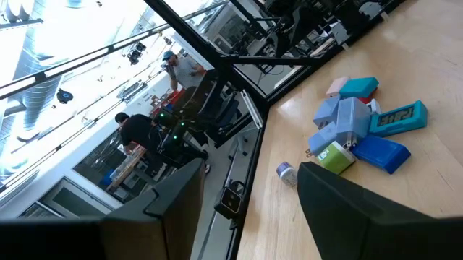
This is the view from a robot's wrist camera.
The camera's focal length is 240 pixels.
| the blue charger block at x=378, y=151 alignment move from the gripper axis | Right by 7 inches, down by 3 inches |
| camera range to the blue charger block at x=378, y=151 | 12 inches |
